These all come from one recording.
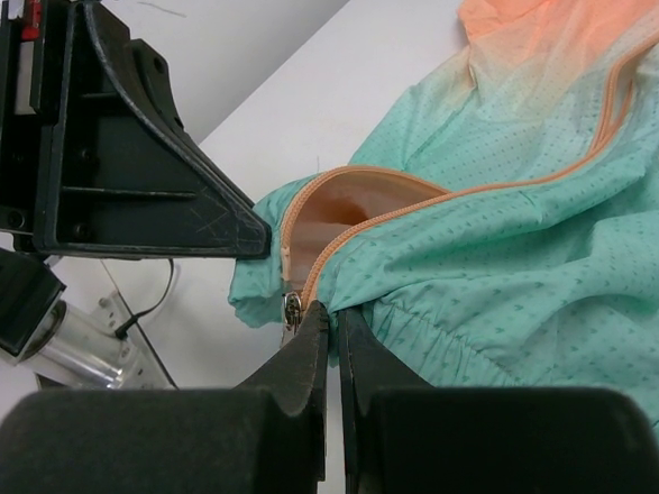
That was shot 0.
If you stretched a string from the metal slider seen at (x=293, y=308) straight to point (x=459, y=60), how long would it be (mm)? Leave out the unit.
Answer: 406
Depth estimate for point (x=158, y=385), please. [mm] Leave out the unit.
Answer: 406
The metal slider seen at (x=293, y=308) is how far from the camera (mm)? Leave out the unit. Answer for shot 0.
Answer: 153
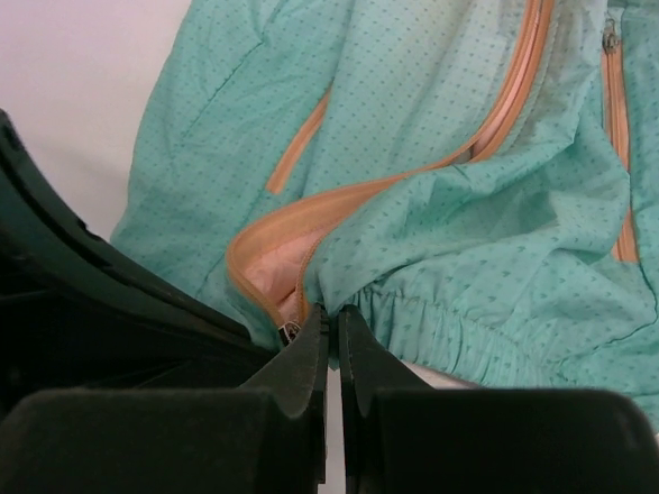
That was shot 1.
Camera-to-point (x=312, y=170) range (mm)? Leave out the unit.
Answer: 272
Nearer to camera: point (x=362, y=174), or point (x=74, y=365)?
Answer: point (x=74, y=365)
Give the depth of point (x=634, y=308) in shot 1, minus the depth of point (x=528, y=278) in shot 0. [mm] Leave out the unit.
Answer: 66
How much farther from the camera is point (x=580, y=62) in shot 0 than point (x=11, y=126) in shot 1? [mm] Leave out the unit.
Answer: 246
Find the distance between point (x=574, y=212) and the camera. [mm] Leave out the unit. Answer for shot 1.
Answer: 228
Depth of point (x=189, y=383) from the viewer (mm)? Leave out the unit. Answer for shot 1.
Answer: 152
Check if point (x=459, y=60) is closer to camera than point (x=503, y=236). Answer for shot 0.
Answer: no
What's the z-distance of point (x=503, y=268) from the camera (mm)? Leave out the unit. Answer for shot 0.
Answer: 188
